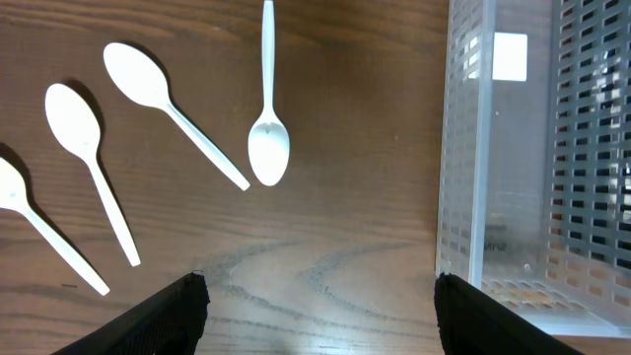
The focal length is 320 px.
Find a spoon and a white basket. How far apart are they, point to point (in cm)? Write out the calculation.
Spoon: at (139, 78), depth ≈ 28.4 cm
White basket: at (533, 243), depth ≈ 30.7 cm
Gap across the image ≈ 39.8 cm
Depth gap = 30.7 - 28.4 = 2.3 cm
Straight-line distance = √(gap across the image² + depth gap²) = √(39.8² + 2.3²) = 39.9 cm
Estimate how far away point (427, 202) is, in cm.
30.3
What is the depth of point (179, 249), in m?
0.291
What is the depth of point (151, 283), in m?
0.290
